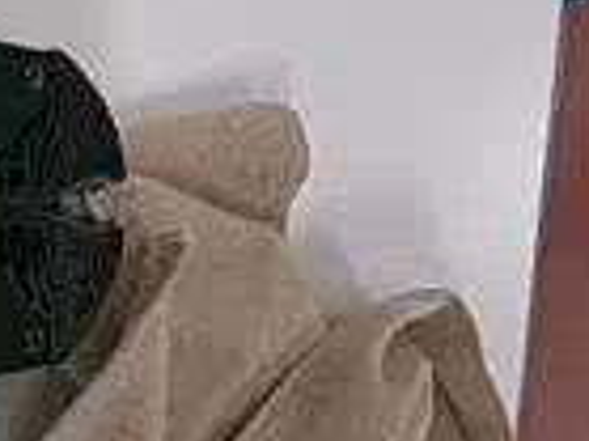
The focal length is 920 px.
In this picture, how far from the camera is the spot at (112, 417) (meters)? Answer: 0.363
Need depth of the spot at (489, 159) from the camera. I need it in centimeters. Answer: 54.2
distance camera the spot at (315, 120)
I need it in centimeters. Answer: 42.7
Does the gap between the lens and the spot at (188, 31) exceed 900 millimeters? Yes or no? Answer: No.
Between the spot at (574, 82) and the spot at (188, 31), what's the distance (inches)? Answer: 83.3
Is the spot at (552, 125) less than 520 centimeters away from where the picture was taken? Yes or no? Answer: Yes.
